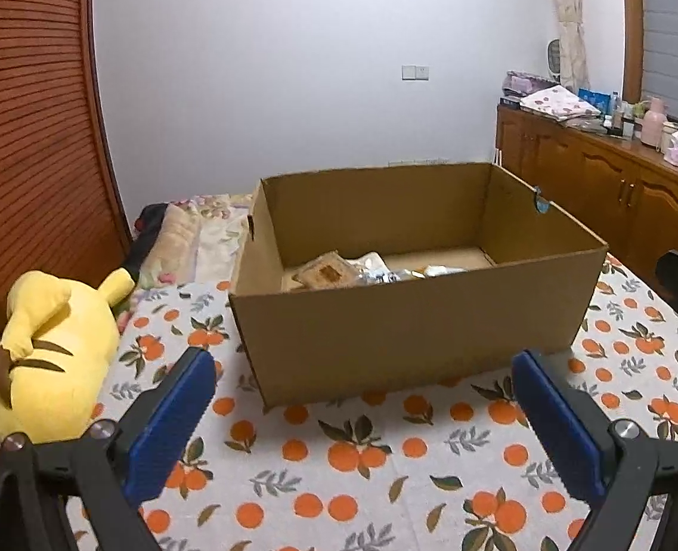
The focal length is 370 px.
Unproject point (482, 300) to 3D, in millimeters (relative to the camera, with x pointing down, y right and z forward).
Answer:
(20, 104, 253)

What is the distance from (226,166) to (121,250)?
106.3 cm

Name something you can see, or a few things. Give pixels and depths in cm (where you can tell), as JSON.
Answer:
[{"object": "yellow plush toy", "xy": [55, 346]}, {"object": "open cardboard box", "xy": [416, 334], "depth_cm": 26.3}, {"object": "wooden cabinet", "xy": [607, 191], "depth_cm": 126.9}, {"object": "orange-print cloth", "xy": [368, 495], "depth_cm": 22.5}]

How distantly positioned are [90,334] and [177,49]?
5.771 feet

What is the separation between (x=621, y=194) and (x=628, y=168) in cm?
12.4

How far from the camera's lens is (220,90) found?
1.763 metres

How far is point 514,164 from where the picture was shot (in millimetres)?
1991

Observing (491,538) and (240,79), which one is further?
(240,79)

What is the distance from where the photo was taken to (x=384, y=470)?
0.790 feet

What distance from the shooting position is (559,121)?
144.0 centimetres

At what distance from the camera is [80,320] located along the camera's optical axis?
50.8cm

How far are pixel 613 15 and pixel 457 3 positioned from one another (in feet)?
3.063

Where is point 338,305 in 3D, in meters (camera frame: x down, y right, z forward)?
(0.019, 0.000, 0.237)

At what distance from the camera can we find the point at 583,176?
1412 millimetres

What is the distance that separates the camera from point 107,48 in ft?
4.838

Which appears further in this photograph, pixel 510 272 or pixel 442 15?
pixel 442 15

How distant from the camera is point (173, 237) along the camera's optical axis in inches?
37.50

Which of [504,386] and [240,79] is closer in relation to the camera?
[504,386]
